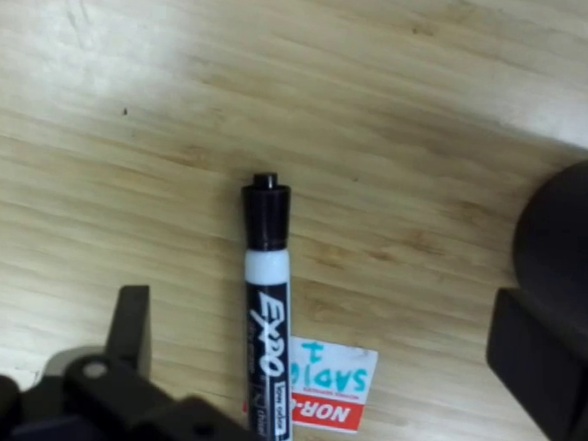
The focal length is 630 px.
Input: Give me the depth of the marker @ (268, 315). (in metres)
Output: 0.239 m
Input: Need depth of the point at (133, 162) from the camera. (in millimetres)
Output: 235 mm
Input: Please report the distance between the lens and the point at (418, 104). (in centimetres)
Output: 25.4 cm
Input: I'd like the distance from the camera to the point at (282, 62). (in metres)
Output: 0.240 m
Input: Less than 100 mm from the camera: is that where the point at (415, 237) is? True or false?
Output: false
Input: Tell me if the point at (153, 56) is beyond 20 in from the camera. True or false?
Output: false
